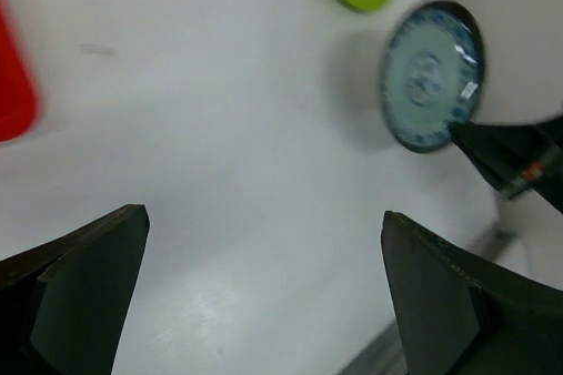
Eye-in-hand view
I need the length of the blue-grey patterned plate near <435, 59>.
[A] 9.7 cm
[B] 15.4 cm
B
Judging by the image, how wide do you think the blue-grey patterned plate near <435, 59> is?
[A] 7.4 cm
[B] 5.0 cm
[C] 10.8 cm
C
